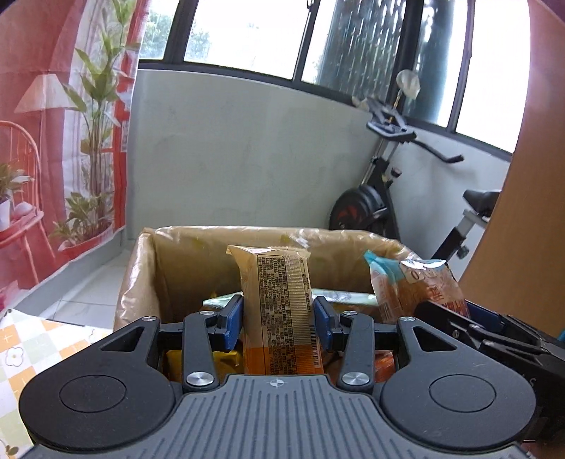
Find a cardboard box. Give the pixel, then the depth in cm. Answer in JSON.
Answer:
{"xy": [141, 268], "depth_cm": 17.5}

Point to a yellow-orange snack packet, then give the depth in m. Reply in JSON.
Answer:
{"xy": [279, 311], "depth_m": 0.132}

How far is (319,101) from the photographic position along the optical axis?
54.04 inches

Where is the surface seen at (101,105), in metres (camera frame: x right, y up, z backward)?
(-0.689, 0.517, -0.763)

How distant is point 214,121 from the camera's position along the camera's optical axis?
127.2cm

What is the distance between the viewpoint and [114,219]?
3.481ft

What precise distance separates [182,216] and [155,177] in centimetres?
28.2

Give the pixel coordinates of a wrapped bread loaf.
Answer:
(417, 286)

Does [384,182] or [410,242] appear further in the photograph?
[410,242]

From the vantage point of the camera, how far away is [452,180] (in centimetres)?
106.9

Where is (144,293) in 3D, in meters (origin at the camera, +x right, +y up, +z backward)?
(-0.090, -0.038, -0.159)

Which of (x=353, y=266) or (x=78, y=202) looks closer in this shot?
(x=353, y=266)

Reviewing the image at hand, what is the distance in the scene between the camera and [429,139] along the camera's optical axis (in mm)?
1212

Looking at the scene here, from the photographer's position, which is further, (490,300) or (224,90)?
(224,90)

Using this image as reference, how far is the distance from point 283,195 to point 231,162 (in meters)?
0.380

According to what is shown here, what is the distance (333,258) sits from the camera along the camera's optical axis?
29.3 cm

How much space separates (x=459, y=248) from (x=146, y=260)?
38.84 inches

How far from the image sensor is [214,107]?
123.8 centimetres

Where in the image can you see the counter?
[21, 356]

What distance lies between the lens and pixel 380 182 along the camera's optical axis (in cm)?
124.8

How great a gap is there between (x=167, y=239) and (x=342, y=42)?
5.847 ft
